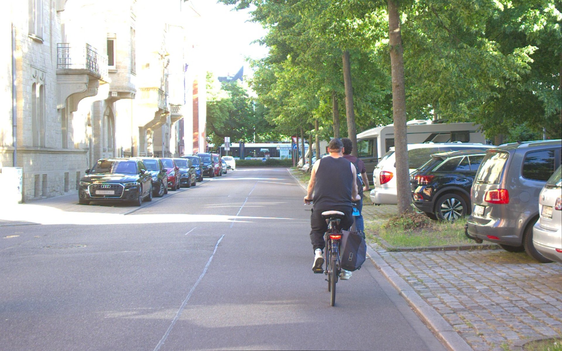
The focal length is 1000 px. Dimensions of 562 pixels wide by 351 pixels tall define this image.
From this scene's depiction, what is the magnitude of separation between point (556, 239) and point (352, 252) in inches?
105

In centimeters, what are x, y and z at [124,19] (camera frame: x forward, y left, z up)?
(4593, 710, 693)

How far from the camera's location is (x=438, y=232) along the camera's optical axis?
1751 centimetres

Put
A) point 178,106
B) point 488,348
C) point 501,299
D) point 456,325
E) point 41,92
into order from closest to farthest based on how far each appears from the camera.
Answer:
point 488,348
point 456,325
point 501,299
point 41,92
point 178,106

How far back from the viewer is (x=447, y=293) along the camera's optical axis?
11.0 m

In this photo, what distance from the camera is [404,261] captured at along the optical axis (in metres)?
14.0

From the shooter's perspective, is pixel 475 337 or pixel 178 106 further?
pixel 178 106

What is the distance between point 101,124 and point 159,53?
13517mm

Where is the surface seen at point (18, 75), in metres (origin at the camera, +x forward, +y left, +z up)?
(30.60, 7.97, 2.93)

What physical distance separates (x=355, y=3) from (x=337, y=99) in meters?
24.8

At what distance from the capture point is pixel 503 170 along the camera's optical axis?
13996 mm

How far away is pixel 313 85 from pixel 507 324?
112 feet

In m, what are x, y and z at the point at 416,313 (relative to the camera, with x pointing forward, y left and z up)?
(10.03, -1.38, -1.41)

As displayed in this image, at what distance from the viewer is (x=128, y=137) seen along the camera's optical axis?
5254 cm

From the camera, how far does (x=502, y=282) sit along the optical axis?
11710mm

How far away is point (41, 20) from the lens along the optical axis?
33.1 m

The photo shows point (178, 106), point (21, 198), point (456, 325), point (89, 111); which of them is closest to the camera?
point (456, 325)

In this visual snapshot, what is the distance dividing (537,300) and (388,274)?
300cm

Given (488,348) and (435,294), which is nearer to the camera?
(488,348)

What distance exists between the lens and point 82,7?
38.3m

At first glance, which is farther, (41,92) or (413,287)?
(41,92)

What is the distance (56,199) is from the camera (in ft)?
101

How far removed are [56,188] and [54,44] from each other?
16.2 ft
